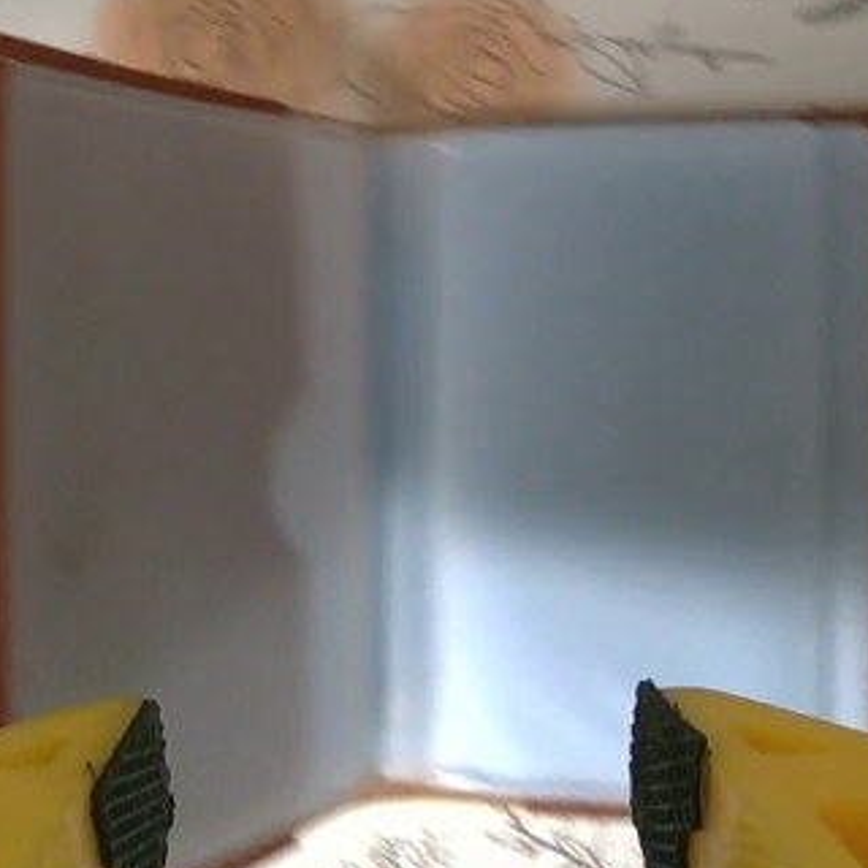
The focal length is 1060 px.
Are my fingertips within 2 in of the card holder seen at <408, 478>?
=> No
